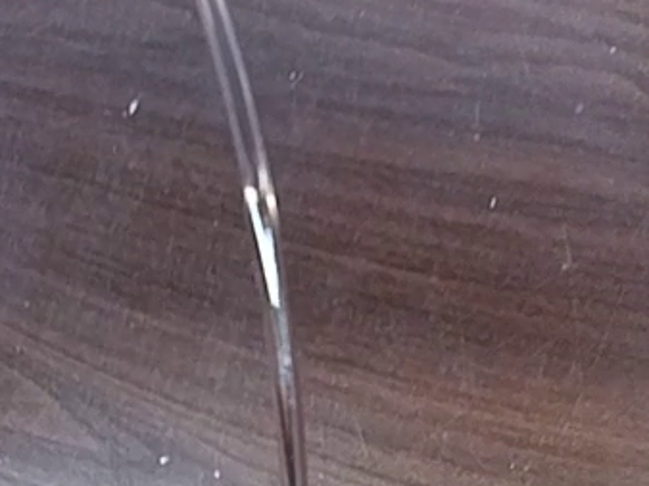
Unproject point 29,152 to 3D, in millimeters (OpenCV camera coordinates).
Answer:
(-136, -41, 279)

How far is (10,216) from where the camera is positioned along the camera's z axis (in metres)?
0.272

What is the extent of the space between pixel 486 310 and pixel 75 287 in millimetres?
167

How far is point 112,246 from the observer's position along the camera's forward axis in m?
0.263

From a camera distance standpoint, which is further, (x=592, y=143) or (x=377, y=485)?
(x=592, y=143)

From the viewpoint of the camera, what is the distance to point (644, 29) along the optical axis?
260 millimetres

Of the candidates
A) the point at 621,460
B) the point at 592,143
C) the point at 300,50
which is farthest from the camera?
the point at 300,50

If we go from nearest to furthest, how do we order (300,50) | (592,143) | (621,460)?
1. (621,460)
2. (592,143)
3. (300,50)

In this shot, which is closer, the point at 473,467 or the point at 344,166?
the point at 473,467

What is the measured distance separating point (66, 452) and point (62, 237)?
9.2 centimetres

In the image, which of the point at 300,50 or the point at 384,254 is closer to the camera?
the point at 384,254

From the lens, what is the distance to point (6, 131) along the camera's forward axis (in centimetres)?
28.3

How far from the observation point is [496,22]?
0.880 ft

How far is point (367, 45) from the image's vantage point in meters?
0.272

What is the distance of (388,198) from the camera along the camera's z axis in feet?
0.837

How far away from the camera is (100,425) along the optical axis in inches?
9.69

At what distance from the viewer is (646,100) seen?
0.252 meters

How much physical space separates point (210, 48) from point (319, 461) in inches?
7.14

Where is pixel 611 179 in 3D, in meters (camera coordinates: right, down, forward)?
(0.117, -0.024, 0.247)

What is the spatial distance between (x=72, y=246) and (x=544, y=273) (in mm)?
194

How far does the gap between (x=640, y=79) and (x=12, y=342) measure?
11.62 inches

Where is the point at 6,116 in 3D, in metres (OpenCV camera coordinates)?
(-0.154, -0.060, 0.285)

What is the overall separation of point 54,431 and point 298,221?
0.439ft
